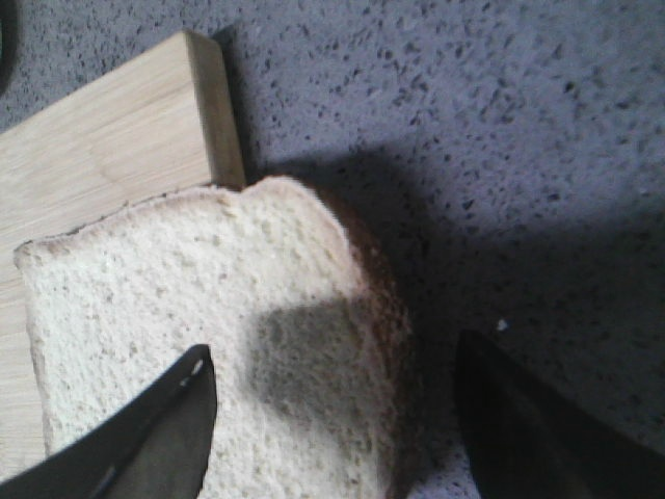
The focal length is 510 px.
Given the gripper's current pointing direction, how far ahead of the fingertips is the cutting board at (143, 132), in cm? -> approximately 8.7 cm
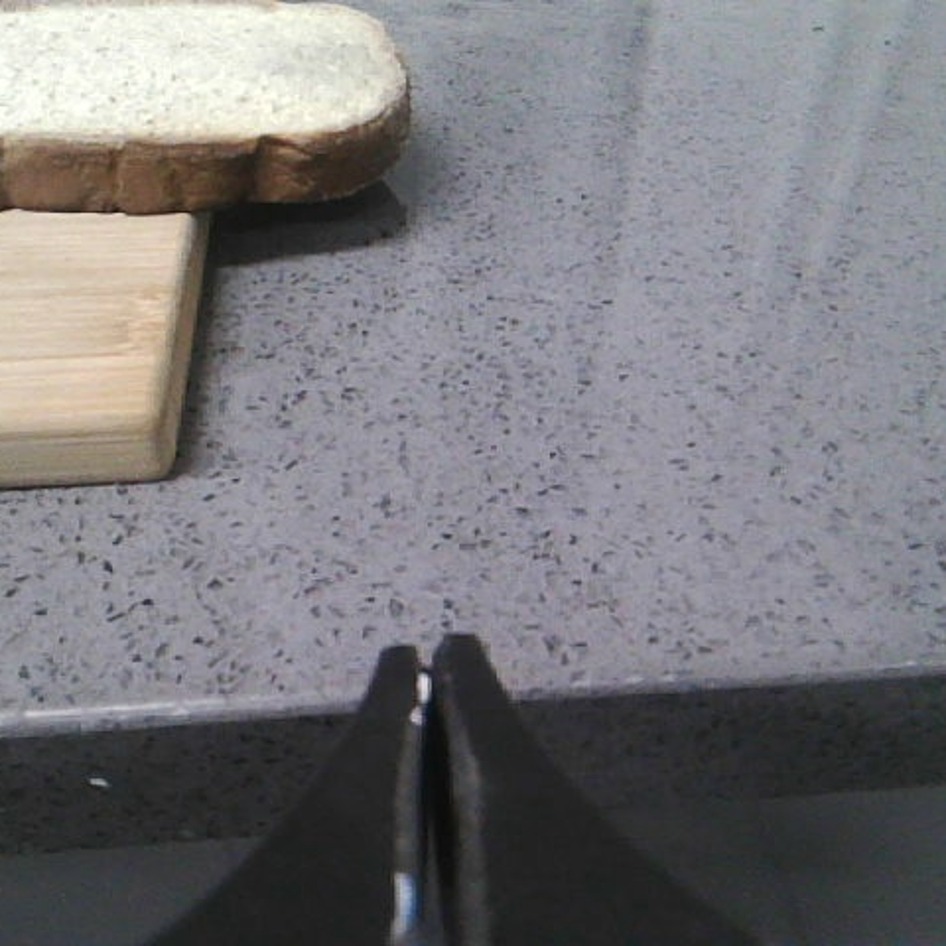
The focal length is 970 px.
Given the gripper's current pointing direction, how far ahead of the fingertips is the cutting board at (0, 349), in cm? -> approximately 8.9 cm
